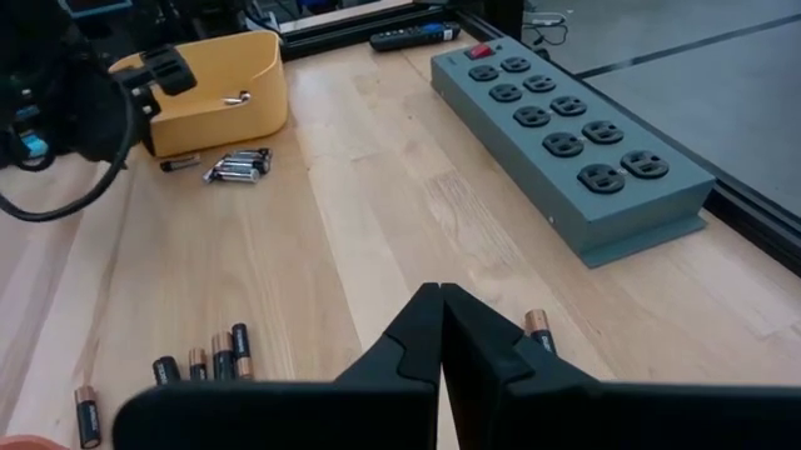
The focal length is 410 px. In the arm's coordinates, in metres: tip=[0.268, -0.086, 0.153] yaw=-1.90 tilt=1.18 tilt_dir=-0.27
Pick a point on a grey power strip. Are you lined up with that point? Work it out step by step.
Grey power strip: pixel (618, 191)
Spot straight below the gripper: below the image
Error right in the image ~ 0.134 m
Error up in the image ~ 0.166 m
Image right, in the arm's axes = (cos(yaw), sin(yaw)) = (cos(-1.90), sin(-1.90)) = (-0.323, -0.946)
Image up, in the arm's axes = (-sin(yaw), cos(yaw)) = (0.946, -0.323)
Move = error right * image right + error up * image up = 0.134 * (-0.323, -0.946) + 0.166 * (0.946, -0.323) = (0.114, -0.180) m
Target = tip + move = (0.268, -0.086) + (0.114, -0.180) = (0.382, -0.266) m
Distance to move = sqrt(0.114**2 + (-0.180)**2) = 0.213 m
Lined up (within 0.02 m)? 0.213 >= 0.02, so no
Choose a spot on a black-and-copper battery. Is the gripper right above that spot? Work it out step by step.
Black-and-copper battery: pixel (84, 393)
Spot straight below the gripper: below the image
Error right in the image ~ -0.248 m
Error up in the image ~ 0.054 m
Image right, in the arm's axes = (cos(yaw), sin(yaw)) = (cos(-1.90), sin(-1.90)) = (-0.323, -0.946)
Image up, in the arm's axes = (-sin(yaw), cos(yaw)) = (0.946, -0.323)
Move = error right * image right + error up * image up = -0.248 * (-0.323, -0.946) + 0.054 * (0.946, -0.323) = (0.131, 0.217) m
Target = tip + move = (0.268, -0.086) + (0.131, 0.217) = (0.399, 0.131) m
Distance to move = sqrt(0.131**2 + 0.217**2) = 0.253 m
Lined up (within 0.02 m)? 0.253 >= 0.02, so no
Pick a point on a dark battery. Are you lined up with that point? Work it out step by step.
Dark battery: pixel (220, 341)
Spot straight below the gripper: below the image
Error right in the image ~ -0.162 m
Error up in the image ~ 0.087 m
Image right, in the arm's axes = (cos(yaw), sin(yaw)) = (cos(-1.90), sin(-1.90)) = (-0.323, -0.946)
Image up, in the arm's axes = (-sin(yaw), cos(yaw)) = (0.946, -0.323)
Move = error right * image right + error up * image up = -0.162 * (-0.323, -0.946) + 0.087 * (0.946, -0.323) = (0.135, 0.125) m
Target = tip + move = (0.268, -0.086) + (0.135, 0.125) = (0.403, 0.039) m
Distance to move = sqrt(0.135**2 + 0.125**2) = 0.184 m
Lined up (within 0.02 m)? 0.184 >= 0.02, so no
